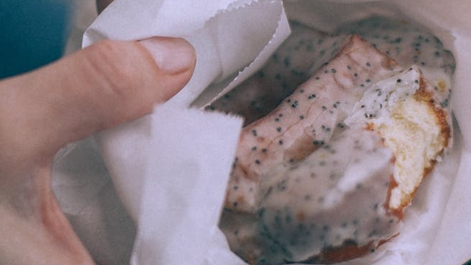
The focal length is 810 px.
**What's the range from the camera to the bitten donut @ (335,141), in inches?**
8.6 inches

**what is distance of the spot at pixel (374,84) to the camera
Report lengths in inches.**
9.2 inches

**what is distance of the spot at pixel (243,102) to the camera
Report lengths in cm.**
25.7 centimeters

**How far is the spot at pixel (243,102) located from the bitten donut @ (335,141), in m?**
0.044 meters

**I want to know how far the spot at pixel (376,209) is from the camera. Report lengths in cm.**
20.9 centimeters

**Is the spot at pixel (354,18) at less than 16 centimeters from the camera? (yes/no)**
no

